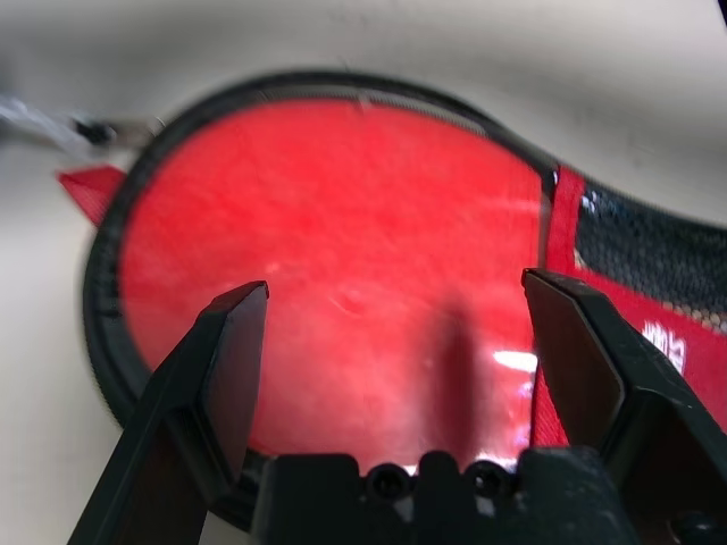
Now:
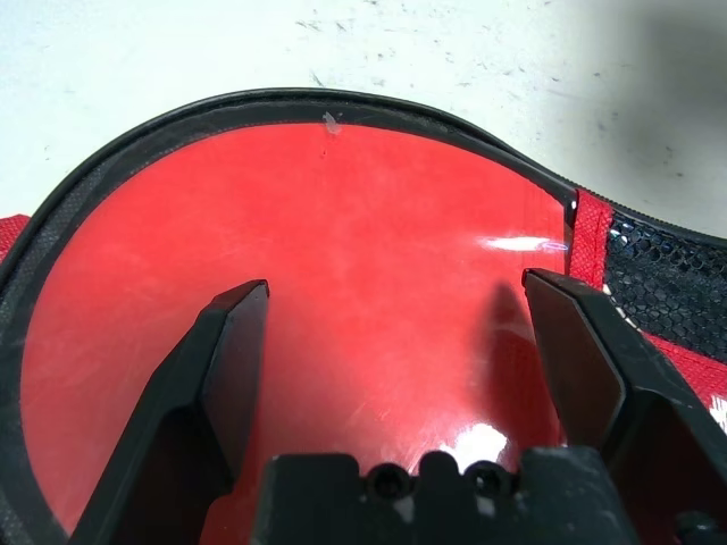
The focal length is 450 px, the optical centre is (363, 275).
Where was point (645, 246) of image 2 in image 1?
[608, 214]
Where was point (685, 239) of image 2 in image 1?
[638, 210]
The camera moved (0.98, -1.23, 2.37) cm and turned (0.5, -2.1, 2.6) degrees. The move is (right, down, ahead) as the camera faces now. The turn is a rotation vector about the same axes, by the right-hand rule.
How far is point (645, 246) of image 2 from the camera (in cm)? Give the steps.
Same point in image 1: (608, 214)
Lens distortion: small
Without the rotation = (608, 214) rotated by (-0.5, 2.1, -2.6) degrees = (626, 205)
Parallax in y = 205 − 246 = -41 px
Pixels from centre = 205 − 275 = -70 px
Depth = (focal length × move down − pixels from centre × move ahead) / parallax = (450 × (-1.23) − (-70) × 2.37) / (-41) = (-553.5 − (-165.9)) / (-41) = -387.6 / (-41) = 9.5 cm
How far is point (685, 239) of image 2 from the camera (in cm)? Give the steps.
Same point in image 1: (638, 210)
Lens distortion: small
Without the rotation = (638, 210) rotated by (-0.5, 2.1, -2.6) degrees = (658, 199)
Parallax in y = 199 − 239 = -40 px
Pixels from centre = 199 − 275 = -76 px
Depth = (focal length × move down − pixels from centre × move ahead) / parallax = (450 × (-1.23) − (-76) × 2.37) / (-40) = (-553.5 − (-180.12)) / (-40) = -373.38 / (-40) = 9.3 cm
